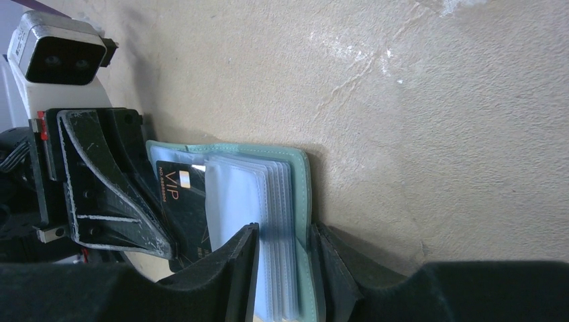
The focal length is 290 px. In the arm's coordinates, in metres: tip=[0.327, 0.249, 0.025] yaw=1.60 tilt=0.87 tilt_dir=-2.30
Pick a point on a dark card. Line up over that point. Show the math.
Dark card: at (180, 177)
Going straight down, the gripper lands at: (284, 236)
Gap right in the picture ≈ -0.084 m
Gap up in the picture ≈ 0.019 m
Picture right, in the arm's axes = (cos(yaw), sin(yaw)) = (cos(1.60), sin(1.60)) = (-0.029, 1.000)
Picture up, in the arm's axes = (-sin(yaw), cos(yaw)) = (-1.000, -0.029)
Move = gap right * picture right + gap up * picture up = -0.084 * (-0.029, 1.000) + 0.019 * (-1.000, -0.029) = (-0.017, -0.085) m
Target = tip + move = (0.327, 0.249) + (-0.017, -0.085) = (0.310, 0.164) m
Length of the move = sqrt((-0.017)^2 + (-0.085)^2) = 0.087 m
Lined up before the move (within 0.02 m)? 0.087 >= 0.02, so no
